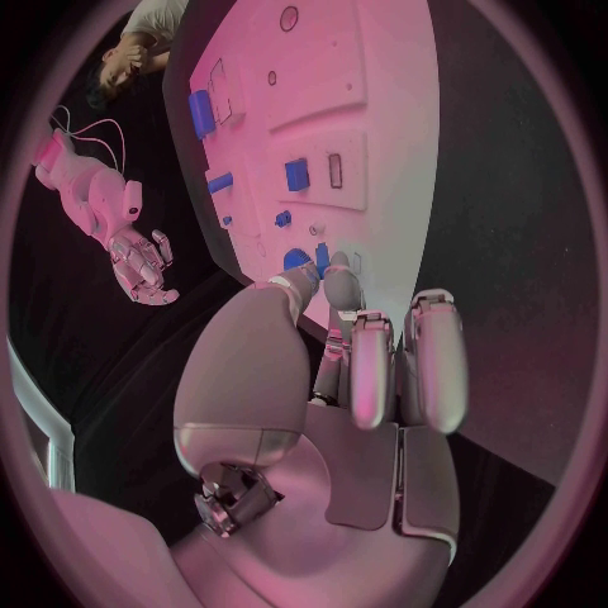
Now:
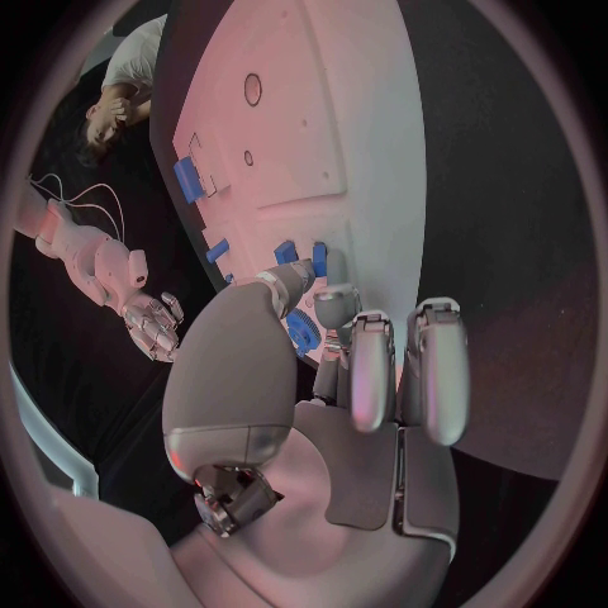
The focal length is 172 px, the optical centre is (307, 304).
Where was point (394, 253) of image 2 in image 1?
[409, 166]
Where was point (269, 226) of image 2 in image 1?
[280, 147]
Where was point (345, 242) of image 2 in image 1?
[360, 153]
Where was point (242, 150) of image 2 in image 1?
[267, 70]
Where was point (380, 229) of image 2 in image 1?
[397, 141]
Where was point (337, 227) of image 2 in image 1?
[354, 137]
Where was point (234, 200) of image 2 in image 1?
[247, 128]
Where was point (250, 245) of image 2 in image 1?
[255, 175]
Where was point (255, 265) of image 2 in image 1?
[257, 199]
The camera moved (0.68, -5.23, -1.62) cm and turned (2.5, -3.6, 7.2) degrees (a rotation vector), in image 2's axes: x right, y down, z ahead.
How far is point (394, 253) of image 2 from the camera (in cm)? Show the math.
Match in image 1: (409, 166)
Lens distortion: too large to triangulate
Estimated depth ≈ 10.6 cm
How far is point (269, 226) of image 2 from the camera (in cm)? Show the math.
Match in image 1: (280, 147)
Lens distortion: too large to triangulate
Estimated depth ≈ 17.1 cm
